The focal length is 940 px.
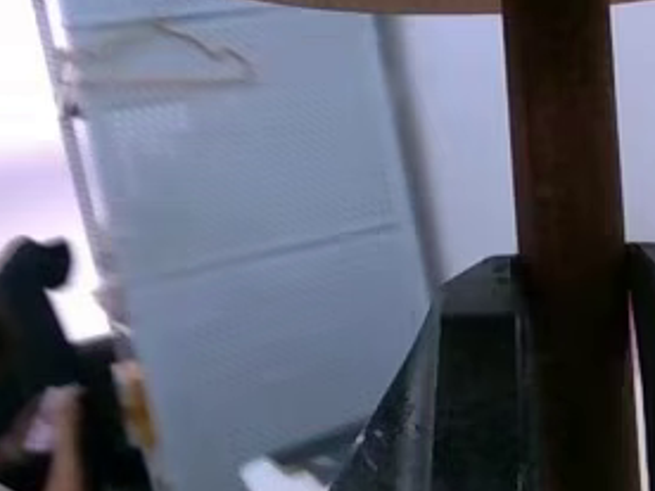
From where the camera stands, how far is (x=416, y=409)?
0.231 ft

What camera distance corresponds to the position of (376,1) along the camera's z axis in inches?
5.20

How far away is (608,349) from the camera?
9.6 centimetres

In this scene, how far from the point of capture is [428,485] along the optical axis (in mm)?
64

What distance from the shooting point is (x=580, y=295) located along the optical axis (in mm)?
96

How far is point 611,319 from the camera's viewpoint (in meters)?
0.096

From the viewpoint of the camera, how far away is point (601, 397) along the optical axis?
9.6cm

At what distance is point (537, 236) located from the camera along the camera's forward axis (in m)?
0.097

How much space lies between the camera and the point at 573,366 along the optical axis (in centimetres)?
9.6
